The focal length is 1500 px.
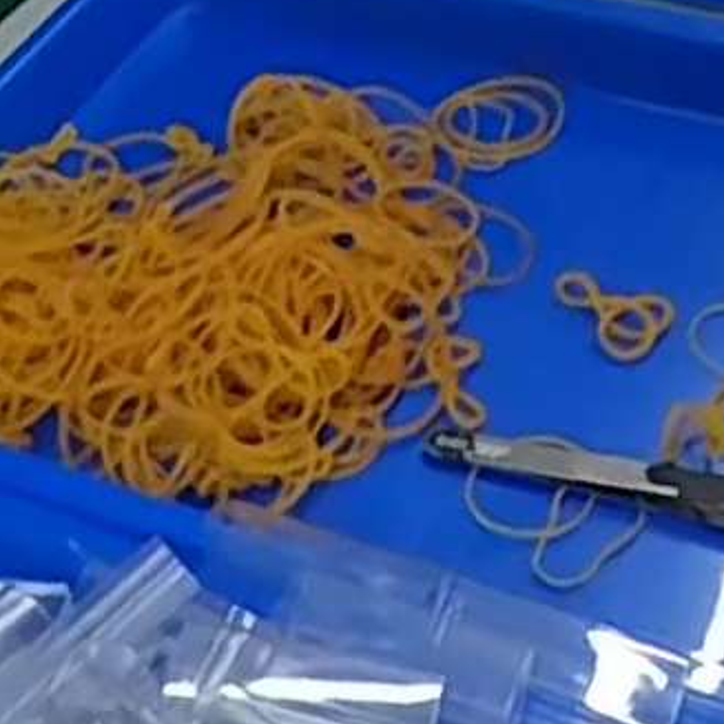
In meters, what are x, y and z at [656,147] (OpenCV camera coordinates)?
(0.097, -0.071, 0.494)

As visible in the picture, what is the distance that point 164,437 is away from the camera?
15.69 inches

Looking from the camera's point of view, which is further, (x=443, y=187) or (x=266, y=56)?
(x=266, y=56)

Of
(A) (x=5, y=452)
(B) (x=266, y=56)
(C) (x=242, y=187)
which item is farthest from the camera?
(B) (x=266, y=56)

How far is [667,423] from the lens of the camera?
0.389m

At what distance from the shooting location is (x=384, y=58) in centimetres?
52.2

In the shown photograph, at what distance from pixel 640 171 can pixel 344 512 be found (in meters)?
0.181

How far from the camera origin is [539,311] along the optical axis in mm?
433

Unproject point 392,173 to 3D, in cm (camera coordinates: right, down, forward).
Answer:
(1.0, -5.8, 46.4)

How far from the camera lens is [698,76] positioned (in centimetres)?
47.8

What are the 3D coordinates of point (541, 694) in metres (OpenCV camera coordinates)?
(0.037, 0.069, 0.318)

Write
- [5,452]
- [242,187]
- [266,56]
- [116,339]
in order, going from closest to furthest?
[5,452], [116,339], [242,187], [266,56]

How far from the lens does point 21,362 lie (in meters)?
0.407

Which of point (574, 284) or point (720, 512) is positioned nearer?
point (720, 512)

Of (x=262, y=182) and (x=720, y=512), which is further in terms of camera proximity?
(x=262, y=182)

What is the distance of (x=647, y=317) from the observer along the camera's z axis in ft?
1.385

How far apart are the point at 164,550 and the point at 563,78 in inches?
9.14

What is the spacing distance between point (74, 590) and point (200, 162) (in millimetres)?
176

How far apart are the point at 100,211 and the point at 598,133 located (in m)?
0.166

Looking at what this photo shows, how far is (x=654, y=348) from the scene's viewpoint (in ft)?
1.373

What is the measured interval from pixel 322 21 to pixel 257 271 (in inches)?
6.02

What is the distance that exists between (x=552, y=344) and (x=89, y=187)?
0.509 ft

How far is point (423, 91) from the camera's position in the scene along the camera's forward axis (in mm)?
523
